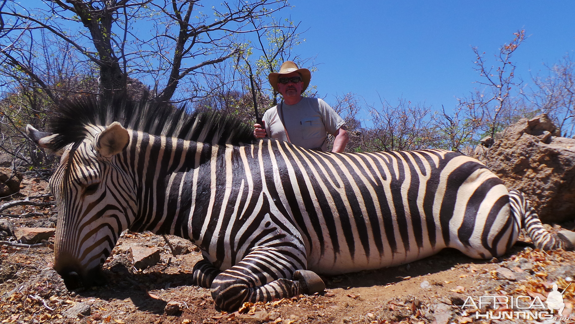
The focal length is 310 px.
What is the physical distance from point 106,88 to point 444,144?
28.4 ft

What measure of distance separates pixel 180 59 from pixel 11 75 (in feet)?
11.9

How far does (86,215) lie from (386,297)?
2608mm

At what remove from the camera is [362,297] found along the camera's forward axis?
255 cm

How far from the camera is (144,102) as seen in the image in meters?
3.18

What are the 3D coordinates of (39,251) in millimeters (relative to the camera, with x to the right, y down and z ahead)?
(-2784, 997, 3449)

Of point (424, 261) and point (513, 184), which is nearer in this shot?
point (424, 261)

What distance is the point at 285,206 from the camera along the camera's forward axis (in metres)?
2.83

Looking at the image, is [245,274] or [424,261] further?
[424,261]

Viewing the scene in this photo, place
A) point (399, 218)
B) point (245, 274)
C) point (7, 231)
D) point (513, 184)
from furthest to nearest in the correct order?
1. point (513, 184)
2. point (7, 231)
3. point (399, 218)
4. point (245, 274)

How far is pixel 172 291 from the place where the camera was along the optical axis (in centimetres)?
290

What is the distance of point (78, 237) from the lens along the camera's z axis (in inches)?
102

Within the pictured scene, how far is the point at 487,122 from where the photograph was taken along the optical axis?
789 cm

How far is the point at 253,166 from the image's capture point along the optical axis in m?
2.99

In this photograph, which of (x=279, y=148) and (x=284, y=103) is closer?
(x=279, y=148)

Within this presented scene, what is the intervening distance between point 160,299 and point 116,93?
5.25 meters

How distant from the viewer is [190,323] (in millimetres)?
2268

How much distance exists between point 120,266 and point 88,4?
567 centimetres

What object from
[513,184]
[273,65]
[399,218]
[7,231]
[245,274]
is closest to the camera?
[245,274]

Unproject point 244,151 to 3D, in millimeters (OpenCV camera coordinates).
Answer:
(-444, -105, 3178)

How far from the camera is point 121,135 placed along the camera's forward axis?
2693mm

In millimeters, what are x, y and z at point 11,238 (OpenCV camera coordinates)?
(-3279, 913, 3656)

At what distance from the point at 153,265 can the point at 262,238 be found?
166 centimetres
